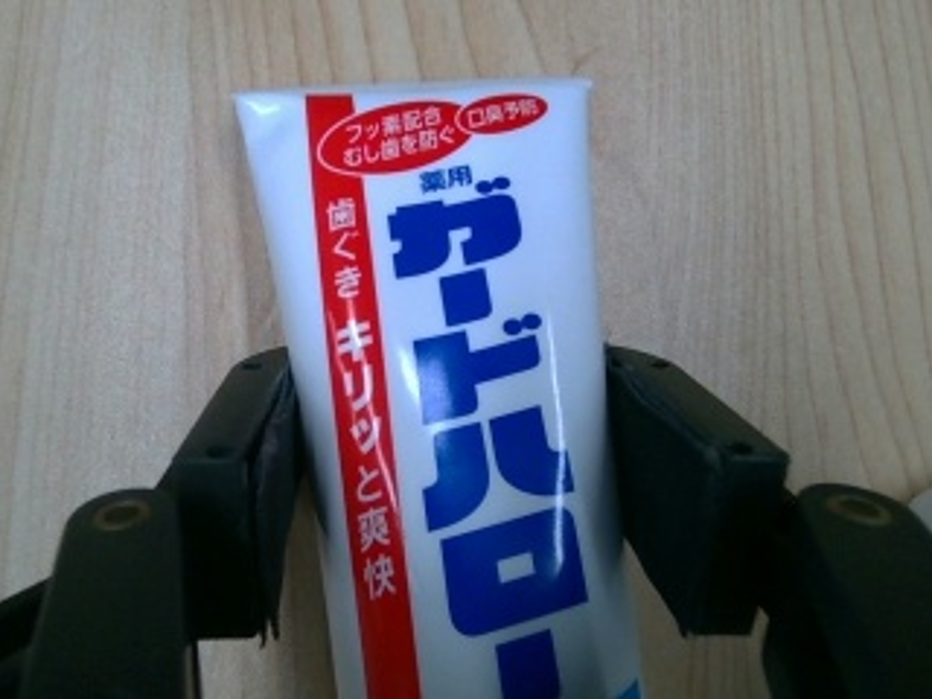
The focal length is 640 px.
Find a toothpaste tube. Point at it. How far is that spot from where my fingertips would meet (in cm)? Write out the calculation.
Where the fingertips would meet: at (445, 386), depth ≈ 11.2 cm
Toothpaste tube: at (464, 406), depth ≈ 7.6 cm
Forward = object depth - fingertip depth = 7.6 - 11.2 = -3.6 cm
Right of the fingertips ≈ 0.0 cm
Down from the fingertips ≈ 0.0 cm
Total distance = √(forward² + right² + down²) = √((-3.6)² + 0.0² + 0.0²) = 3.6 cm
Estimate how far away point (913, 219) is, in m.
0.123
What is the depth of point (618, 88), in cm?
12.2
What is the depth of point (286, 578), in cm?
9.5
